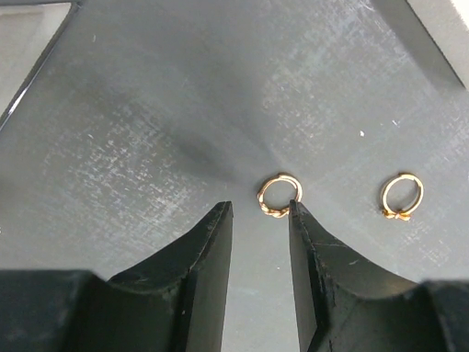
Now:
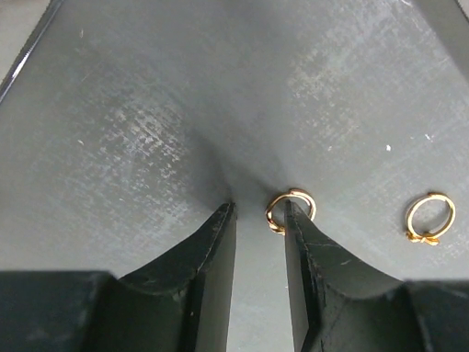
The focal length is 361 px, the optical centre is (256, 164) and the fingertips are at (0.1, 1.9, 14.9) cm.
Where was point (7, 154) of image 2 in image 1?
[23, 150]
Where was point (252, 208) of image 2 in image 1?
[245, 193]
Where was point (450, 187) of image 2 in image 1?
[417, 168]
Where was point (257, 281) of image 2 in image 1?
[252, 264]
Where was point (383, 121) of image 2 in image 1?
[356, 110]
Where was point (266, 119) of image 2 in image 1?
[255, 110]
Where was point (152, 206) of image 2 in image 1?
[154, 194]
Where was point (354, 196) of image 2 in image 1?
[335, 178]
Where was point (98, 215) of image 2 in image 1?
[105, 205]
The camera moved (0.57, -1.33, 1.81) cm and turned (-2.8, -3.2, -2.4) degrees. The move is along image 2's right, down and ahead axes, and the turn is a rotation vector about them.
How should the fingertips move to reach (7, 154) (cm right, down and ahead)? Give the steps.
Same point in image 1: (23, 150)
Lens distortion: small
Corrected for the turn = (23, 150) rotated by (2.8, 3.2, 2.4) degrees = (51, 124)
Disparity in x = 51 - 7 = 44 px
Pixels from centre = 51 - 256 = -205 px
Depth = (focal length * move right - pixels from centre * move ahead) / disparity = (361 * 0.57 - (-205) * 1.81) / 44 = (205.77 - (-371.05)) / 44 = 576.82 / 44 = 13.1 cm
Right of the camera ≈ -9.2 cm
Down from the camera ≈ -0.3 cm
Offset = (right, down, depth) - fingertips = (-9.2, -0.3, 13.1) - (0.1, 1.9, 14.9) = (-9.3, -2.2, -1.8) cm
Is that point where the fingertips would close? no
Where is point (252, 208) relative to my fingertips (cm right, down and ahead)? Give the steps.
Same point in image 1: (245, 193)
Lens distortion: small
Corrected for the turn = (245, 193) rotated by (2.8, 3.2, 2.4) degrees = (264, 175)
Disparity in y = 175 - 208 = -33 px
Pixels from centre = 175 - 164 = 11 px
Depth = (focal length * move down - pixels from centre * move ahead) / disparity = (361 * (-1.33) - 11 * 1.81) / (-33) = (-480.13 - 19.91) / (-33) = -500.04 / (-33) = 15.2 cm
Right of the camera = (x - centre x) * depth / focal length = (252 - 256) * 15.2 / 361 = -0.2 cm
Down from the camera = (y - centre y) * depth / focal length = (208 - 164) * 15.2 / 361 = 1.9 cm
Offset = (right, down, depth) - fingertips = (-0.2, 1.9, 15.2) - (0.1, 1.9, 14.9) = (-0.3, 0.0, 0.3) cm
Is that point where the fingertips would close? yes
